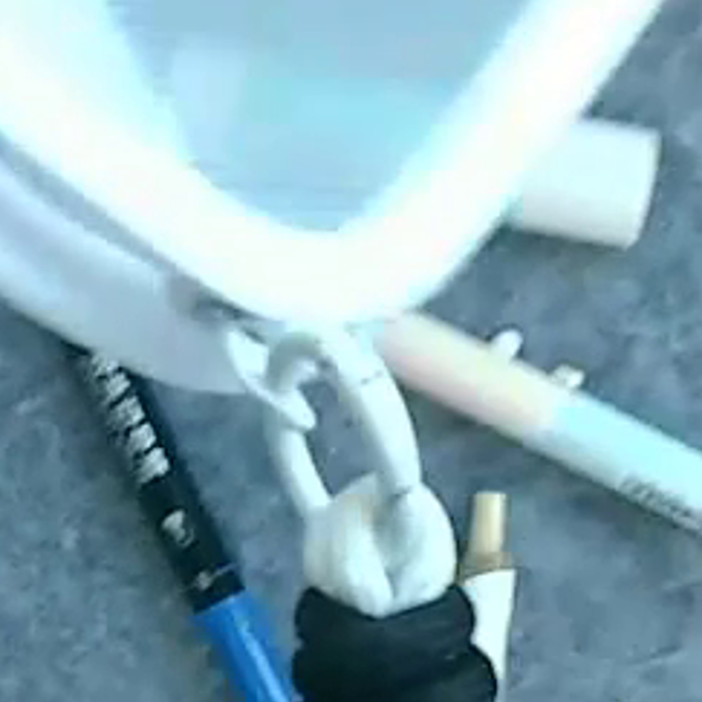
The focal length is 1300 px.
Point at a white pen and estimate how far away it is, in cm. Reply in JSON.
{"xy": [657, 472], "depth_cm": 22.2}
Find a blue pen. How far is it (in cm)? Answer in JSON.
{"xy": [229, 611], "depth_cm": 22.3}
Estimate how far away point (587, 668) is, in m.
0.233
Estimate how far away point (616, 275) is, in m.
0.235
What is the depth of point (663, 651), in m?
0.233
